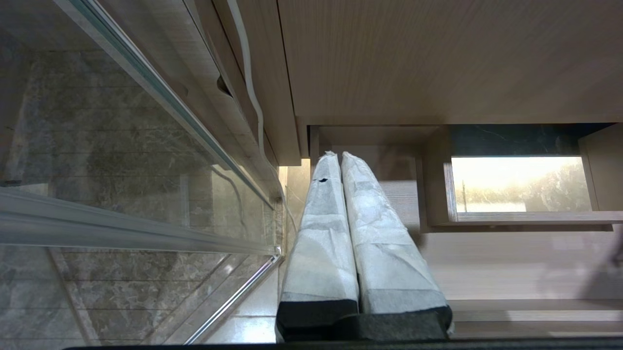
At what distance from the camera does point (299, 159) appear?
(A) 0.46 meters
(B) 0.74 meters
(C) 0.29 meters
(B)
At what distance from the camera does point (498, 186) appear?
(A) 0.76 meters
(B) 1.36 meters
(A)
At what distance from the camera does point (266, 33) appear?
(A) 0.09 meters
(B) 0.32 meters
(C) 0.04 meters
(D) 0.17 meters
(B)
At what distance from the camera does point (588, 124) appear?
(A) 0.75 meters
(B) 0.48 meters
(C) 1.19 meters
(A)
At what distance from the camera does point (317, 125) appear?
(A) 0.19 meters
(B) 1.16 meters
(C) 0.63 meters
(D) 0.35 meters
(C)
